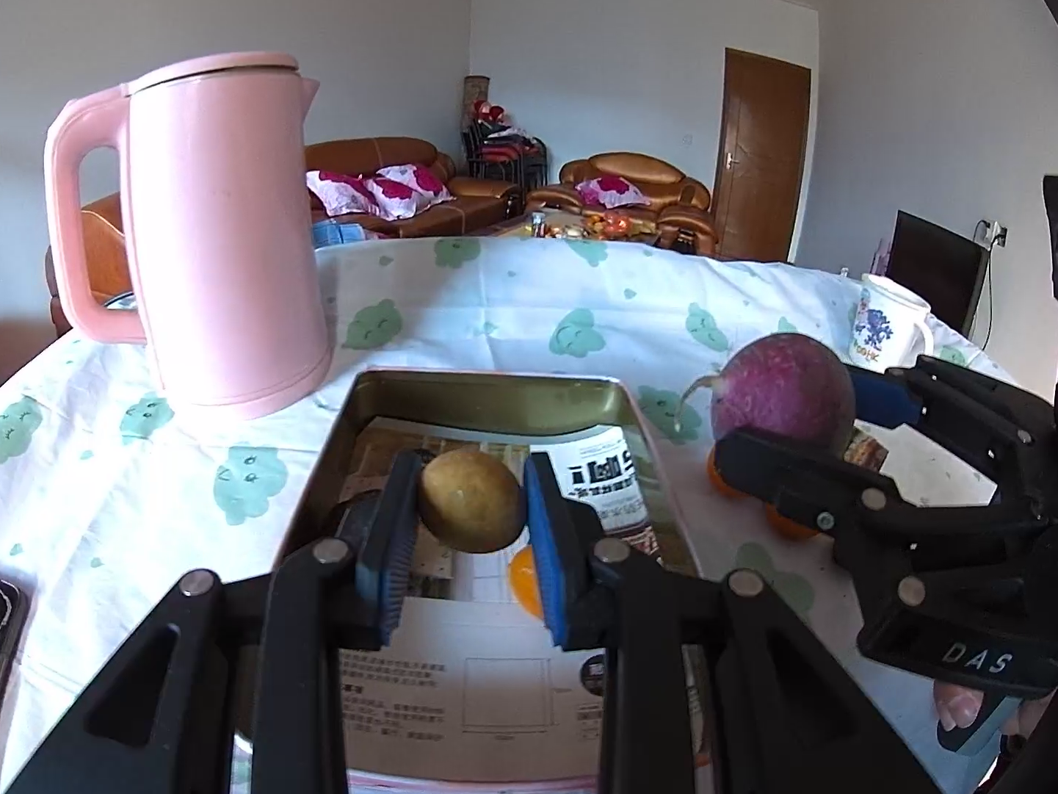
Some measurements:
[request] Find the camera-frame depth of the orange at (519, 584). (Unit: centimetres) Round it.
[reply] 15 cm
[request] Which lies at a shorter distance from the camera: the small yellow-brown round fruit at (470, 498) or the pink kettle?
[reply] the small yellow-brown round fruit
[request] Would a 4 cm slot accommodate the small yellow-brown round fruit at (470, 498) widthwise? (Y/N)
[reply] Y
